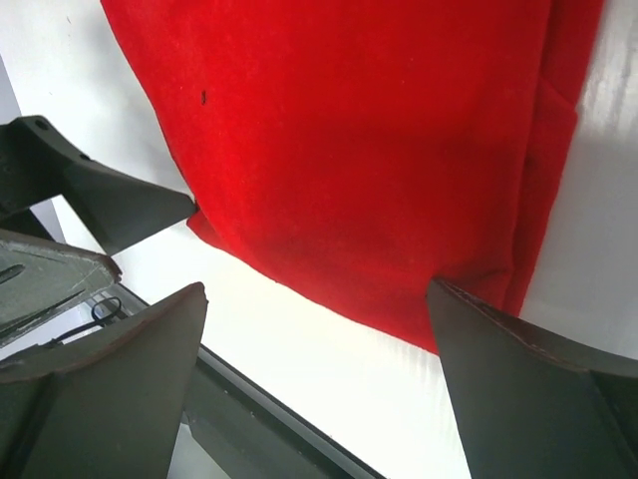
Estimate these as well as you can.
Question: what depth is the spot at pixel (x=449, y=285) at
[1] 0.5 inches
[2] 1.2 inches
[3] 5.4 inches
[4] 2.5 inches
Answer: 3

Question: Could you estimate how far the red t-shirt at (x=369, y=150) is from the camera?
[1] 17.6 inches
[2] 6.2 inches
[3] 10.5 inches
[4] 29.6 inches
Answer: 2

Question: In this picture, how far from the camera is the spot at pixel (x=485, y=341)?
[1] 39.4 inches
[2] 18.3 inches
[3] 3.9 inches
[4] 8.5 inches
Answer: 3

